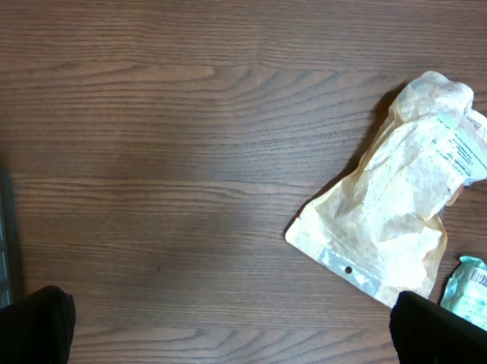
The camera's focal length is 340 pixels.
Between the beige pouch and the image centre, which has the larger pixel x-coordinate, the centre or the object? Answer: the object
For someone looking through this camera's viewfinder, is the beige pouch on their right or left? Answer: right
